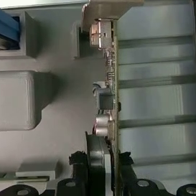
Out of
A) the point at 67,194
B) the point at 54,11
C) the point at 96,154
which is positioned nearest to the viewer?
the point at 67,194

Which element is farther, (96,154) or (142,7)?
(142,7)

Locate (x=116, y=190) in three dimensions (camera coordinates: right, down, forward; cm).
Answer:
(0.9, 4.3, 13.5)

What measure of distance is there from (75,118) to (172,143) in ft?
0.33

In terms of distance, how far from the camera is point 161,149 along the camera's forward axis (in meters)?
0.29

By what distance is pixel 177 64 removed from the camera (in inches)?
11.11

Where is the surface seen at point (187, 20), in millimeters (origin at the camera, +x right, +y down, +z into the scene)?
(90, -77, 278)

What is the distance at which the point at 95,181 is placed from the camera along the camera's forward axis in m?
0.14

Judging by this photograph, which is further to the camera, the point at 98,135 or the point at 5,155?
the point at 5,155

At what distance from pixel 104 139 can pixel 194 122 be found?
16.1cm

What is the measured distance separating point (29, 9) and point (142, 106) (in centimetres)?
14.7

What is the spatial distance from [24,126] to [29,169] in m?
0.14

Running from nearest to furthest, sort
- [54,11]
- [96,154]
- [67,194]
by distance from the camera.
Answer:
[67,194]
[96,154]
[54,11]

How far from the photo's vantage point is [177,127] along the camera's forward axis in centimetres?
28.8

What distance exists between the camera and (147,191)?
0.10 m

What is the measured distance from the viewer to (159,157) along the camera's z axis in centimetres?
29.0

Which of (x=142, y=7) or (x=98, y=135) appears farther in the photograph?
(x=142, y=7)

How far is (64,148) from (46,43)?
0.10m

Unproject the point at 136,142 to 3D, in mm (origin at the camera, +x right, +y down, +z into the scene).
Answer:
(38, 44, 289)

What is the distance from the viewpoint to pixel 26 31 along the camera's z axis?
0.760ft

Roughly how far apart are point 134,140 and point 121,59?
82mm

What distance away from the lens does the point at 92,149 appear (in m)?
0.15

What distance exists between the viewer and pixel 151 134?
28.8 cm
